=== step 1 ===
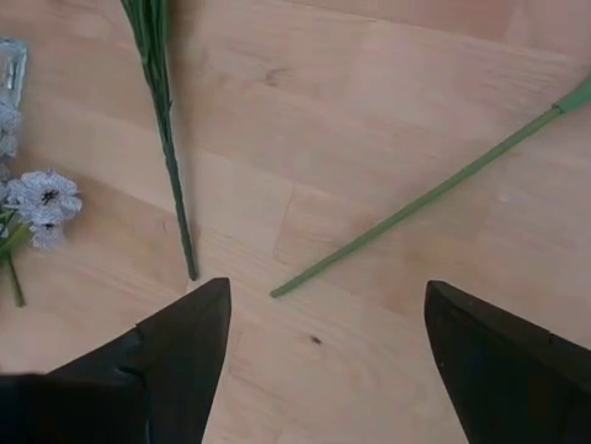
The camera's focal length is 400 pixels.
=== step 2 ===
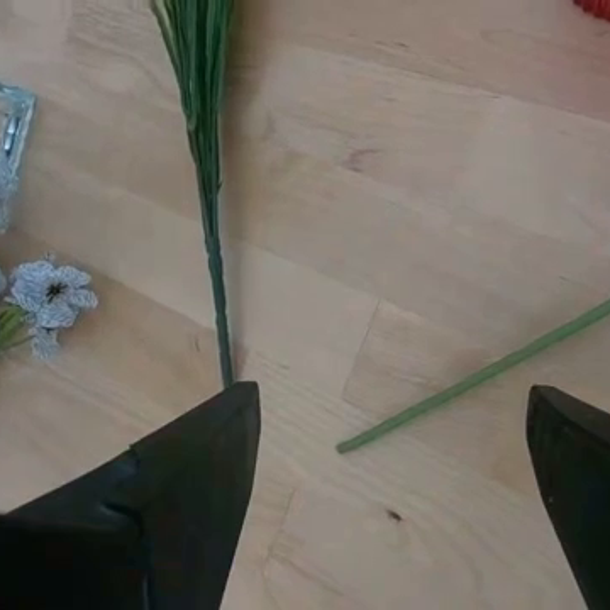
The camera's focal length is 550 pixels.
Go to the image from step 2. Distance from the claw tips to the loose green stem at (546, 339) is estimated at 120 mm.
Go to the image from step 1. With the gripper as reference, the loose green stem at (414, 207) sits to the right.
